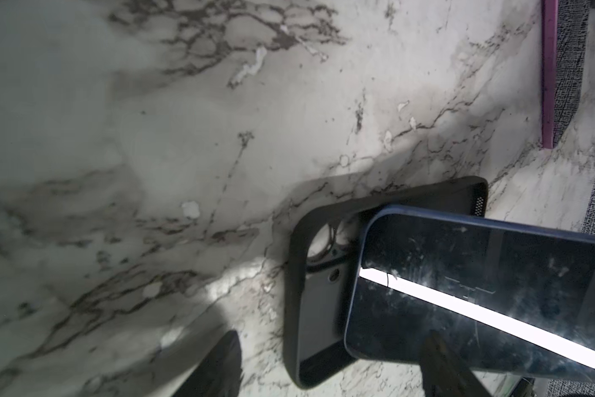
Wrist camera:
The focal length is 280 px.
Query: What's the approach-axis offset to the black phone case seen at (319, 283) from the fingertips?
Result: 0.025 m or so.
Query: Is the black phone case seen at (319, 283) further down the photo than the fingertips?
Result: No.
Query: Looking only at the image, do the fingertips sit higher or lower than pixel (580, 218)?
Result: The fingertips are lower in the image.
